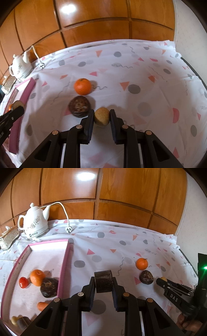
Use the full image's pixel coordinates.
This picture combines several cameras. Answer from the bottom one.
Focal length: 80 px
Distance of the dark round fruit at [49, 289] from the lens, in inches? The camera is 4.5 in from the dark round fruit at [49, 289].
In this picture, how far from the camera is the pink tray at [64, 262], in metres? Its depth is about 0.181 m.
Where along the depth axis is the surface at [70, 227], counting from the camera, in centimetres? Its depth is about 33.6 cm.
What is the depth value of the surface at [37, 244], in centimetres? It's 21.9 cm away.
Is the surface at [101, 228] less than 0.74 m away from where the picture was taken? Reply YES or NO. YES
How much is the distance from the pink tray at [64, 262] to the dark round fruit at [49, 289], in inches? Roughly 3.2 in in a straight line.
